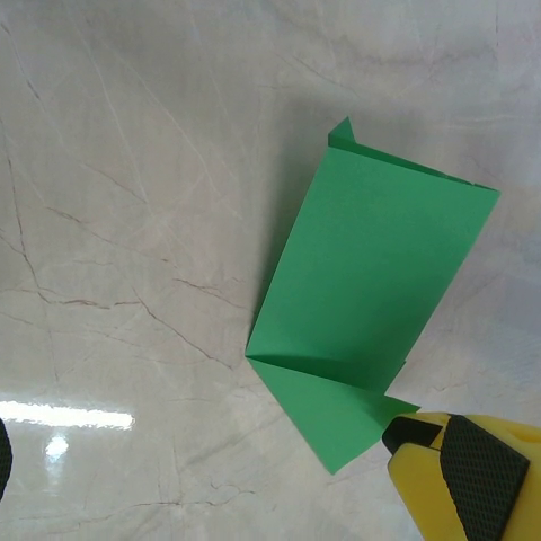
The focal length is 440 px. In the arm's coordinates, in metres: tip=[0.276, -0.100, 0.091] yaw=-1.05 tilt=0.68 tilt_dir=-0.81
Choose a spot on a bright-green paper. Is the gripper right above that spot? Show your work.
Bright-green paper: at (386, 230)
Going straight down, the gripper lands at: (84, 324)
Offset right in the image ≈ 0.119 m
Offset up in the image ≈ 0.021 m
Image right, in the arm's axes = (cos(yaw), sin(yaw)) = (cos(-1.05), sin(-1.05)) = (0.498, -0.867)
Image up, in the arm's axes = (-sin(yaw), cos(yaw)) = (0.867, 0.498)
Move = offset right · image right + offset up · image up = 0.119 · (0.498, -0.867) + 0.021 · (0.867, 0.498) = (0.077, -0.093) m
New position = tip + move = (0.276, -0.100) + (0.077, -0.093) = (0.353, -0.193) m
Distance to move = √(0.077² + (-0.093)²) = 0.121 m
Lined up (within 0.02 m)? 0.121 ≥ 0.02, so no
